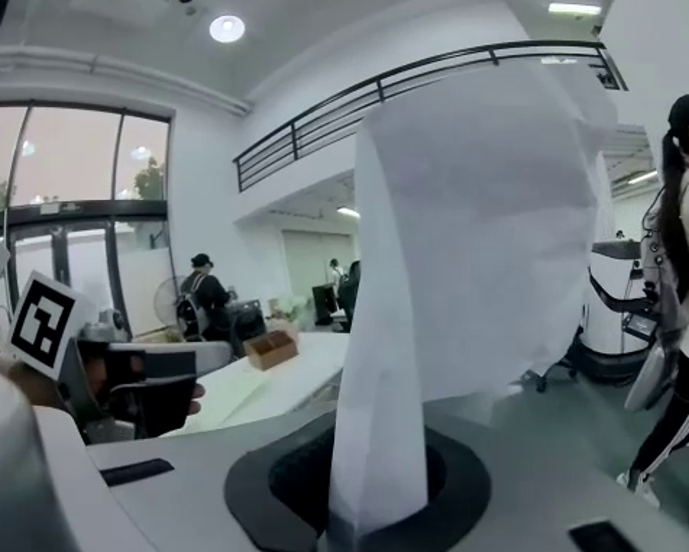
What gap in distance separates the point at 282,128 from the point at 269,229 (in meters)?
2.231

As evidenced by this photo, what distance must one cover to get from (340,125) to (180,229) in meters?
3.140

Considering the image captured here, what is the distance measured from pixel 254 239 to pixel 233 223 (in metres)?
0.558

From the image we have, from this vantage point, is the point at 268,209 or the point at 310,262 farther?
the point at 310,262

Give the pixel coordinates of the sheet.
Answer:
(463, 244)

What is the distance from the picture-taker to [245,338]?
3.341m

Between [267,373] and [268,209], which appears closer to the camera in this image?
[267,373]

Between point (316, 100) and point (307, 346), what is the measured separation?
3941 mm

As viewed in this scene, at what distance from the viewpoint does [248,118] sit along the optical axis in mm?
4199

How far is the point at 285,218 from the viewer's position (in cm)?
544.4

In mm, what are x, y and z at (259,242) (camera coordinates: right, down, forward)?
(-1876, -749, 4731)

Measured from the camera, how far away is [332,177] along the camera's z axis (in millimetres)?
2986

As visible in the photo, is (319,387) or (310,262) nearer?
(319,387)

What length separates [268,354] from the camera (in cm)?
91.5

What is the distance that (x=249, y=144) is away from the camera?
415.7 cm

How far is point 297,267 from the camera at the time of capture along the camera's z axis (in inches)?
224.22

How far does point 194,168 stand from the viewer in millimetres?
3571

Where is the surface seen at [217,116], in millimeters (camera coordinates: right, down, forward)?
(-2755, -3436, 3883)
